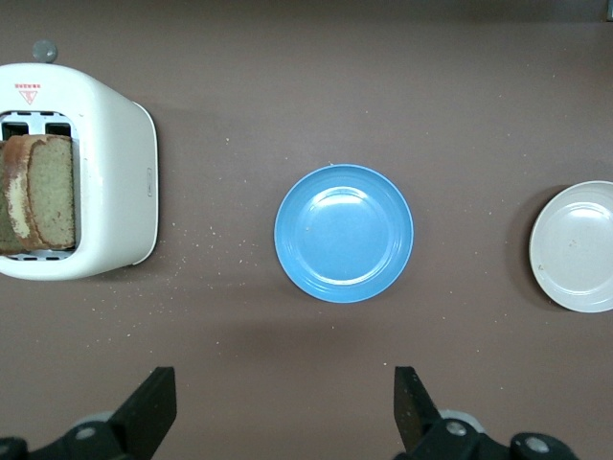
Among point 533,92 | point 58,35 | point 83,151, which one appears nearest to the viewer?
point 83,151

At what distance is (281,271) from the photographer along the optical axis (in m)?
0.552

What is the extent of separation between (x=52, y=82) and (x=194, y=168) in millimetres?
199

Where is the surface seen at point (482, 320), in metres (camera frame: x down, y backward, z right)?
(0.134, -0.573, 0.268)

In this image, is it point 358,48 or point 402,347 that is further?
point 402,347

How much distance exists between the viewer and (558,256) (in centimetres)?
56.2

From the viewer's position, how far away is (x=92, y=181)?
1.230 ft

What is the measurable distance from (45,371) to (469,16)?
0.816 meters

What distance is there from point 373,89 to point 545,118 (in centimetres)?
26.6

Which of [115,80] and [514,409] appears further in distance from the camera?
[514,409]

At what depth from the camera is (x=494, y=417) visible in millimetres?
586

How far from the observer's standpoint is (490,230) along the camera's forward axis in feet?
1.848

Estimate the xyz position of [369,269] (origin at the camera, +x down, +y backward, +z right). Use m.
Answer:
(0.052, -0.550, 0.088)

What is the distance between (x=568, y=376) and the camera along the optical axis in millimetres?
586

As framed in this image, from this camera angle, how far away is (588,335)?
582 mm

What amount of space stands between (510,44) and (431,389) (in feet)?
1.759

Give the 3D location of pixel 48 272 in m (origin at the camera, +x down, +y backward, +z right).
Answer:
(0.039, -0.380, -0.270)

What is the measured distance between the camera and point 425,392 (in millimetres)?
124

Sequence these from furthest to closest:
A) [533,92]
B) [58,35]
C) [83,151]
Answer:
[533,92] → [58,35] → [83,151]

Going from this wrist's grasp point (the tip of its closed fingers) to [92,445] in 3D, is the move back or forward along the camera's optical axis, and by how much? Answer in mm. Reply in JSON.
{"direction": "back", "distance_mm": 67}

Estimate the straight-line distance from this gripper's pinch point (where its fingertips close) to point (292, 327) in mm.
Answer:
403

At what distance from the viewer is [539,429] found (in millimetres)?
591

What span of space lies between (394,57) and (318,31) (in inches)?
4.57

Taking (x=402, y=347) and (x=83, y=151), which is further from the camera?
(x=402, y=347)

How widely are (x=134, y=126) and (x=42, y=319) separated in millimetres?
325

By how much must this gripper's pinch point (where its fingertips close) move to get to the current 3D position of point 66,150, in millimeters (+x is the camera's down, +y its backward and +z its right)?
(-144, -197, -229)

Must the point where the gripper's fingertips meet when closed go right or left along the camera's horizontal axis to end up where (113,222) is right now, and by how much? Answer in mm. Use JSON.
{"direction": "left", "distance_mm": 202}
